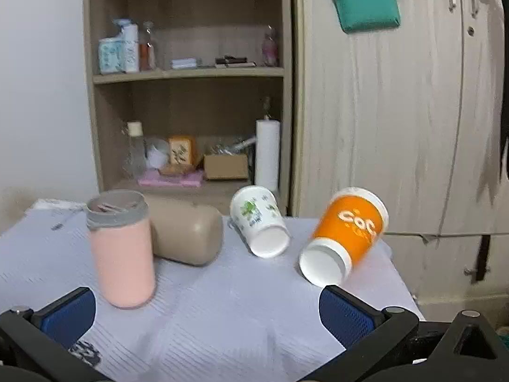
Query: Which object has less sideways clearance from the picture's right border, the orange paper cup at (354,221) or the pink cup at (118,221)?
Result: the orange paper cup
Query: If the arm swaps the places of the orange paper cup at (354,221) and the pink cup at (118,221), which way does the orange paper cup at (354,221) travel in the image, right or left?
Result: left
